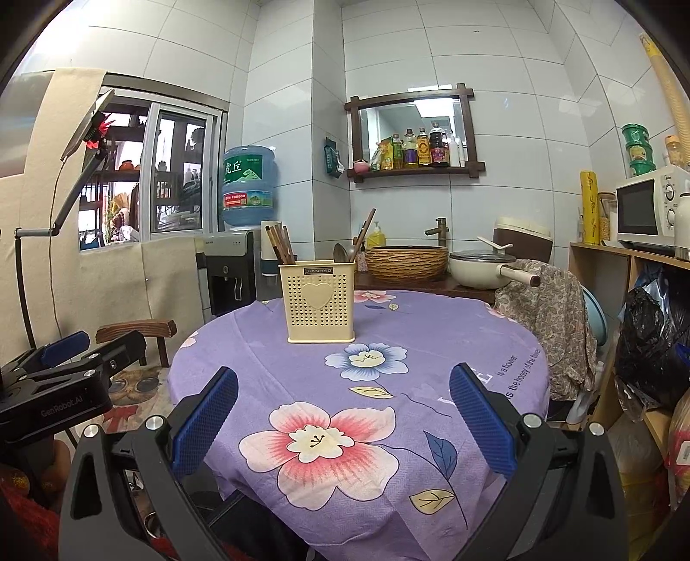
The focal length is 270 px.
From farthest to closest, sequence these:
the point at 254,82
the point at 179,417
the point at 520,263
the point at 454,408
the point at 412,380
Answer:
the point at 254,82, the point at 520,263, the point at 412,380, the point at 454,408, the point at 179,417

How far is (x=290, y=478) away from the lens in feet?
0.65

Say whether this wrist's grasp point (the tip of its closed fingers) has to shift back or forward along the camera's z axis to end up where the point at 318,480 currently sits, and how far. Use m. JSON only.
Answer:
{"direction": "forward", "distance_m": 0.064}

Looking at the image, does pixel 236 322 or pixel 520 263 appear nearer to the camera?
pixel 236 322

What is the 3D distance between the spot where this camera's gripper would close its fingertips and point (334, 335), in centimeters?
38.5

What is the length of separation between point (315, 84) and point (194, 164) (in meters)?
0.77

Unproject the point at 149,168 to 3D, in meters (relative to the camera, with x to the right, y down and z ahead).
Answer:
(-0.881, -0.554, 0.859)

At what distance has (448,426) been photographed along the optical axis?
0.806 ft

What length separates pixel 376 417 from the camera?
0.28 m

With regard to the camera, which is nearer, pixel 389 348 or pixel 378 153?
pixel 389 348

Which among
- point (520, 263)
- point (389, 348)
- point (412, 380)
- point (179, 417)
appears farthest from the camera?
point (520, 263)

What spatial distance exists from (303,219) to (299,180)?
19.5cm

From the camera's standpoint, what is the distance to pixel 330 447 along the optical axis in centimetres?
23.4

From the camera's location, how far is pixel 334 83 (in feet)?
4.06

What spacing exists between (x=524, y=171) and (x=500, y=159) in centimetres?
14.5

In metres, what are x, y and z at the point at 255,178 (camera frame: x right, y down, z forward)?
(-0.404, -0.511, 1.079)

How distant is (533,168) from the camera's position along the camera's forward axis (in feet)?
3.37

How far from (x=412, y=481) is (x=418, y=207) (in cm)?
137.6

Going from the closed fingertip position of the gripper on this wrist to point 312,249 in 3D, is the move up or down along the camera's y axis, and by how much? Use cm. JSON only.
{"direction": "up", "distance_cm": 23.5}

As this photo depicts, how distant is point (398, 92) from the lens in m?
1.24

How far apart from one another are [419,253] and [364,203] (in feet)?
2.07

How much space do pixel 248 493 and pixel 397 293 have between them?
77.1cm

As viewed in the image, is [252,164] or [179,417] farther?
[252,164]

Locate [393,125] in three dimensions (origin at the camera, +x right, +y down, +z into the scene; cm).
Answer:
(28.4, -96.8, 131.8)

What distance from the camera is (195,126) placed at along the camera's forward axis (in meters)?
1.08

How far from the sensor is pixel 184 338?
3.635 ft

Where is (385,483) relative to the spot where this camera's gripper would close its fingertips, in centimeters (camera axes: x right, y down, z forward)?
(3.4, 13.1, 5.5)
